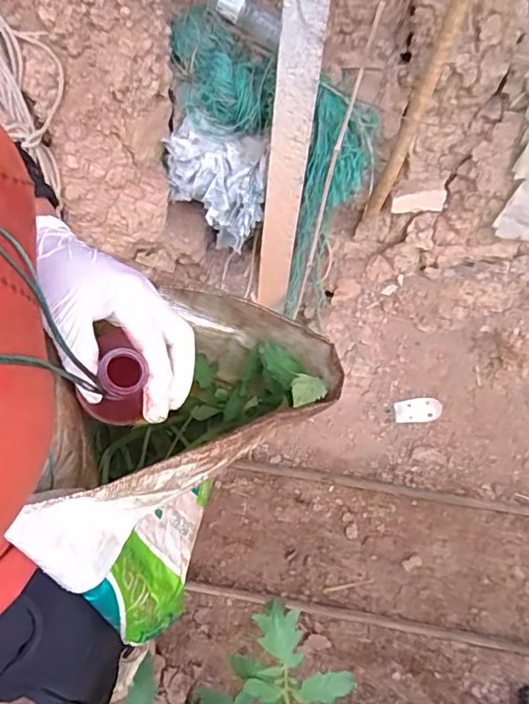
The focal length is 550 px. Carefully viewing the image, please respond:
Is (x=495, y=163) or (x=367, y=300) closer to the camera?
(x=495, y=163)

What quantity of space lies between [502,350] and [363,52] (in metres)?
0.709

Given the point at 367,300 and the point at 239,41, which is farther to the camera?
the point at 367,300

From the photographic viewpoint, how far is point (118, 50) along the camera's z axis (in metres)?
0.979

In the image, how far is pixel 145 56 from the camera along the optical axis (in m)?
1.006

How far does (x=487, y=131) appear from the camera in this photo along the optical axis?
1.198 metres

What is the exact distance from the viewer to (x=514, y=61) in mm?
1135

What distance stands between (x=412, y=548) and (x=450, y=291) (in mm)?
602

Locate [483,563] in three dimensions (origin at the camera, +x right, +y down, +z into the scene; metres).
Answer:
(0.476, 0.481, 1.248)

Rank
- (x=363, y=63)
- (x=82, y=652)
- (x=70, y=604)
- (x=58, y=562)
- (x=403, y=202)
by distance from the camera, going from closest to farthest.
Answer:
(x=58, y=562) < (x=70, y=604) < (x=82, y=652) < (x=363, y=63) < (x=403, y=202)

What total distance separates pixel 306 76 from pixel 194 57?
0.853 ft

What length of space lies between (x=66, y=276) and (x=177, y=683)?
3.221ft

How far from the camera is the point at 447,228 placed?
1.314m

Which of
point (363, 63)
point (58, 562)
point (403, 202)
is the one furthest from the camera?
point (403, 202)

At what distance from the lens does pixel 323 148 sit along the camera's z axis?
1130mm

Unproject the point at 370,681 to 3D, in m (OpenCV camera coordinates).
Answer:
(0.206, 0.663, 1.065)

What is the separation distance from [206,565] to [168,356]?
95.4 cm

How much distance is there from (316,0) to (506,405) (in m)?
0.983

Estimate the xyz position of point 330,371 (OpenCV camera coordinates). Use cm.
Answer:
(4.9, 1.9, 45.3)

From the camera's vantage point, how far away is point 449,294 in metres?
1.378

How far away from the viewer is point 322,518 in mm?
1281

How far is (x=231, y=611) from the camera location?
1.110 meters
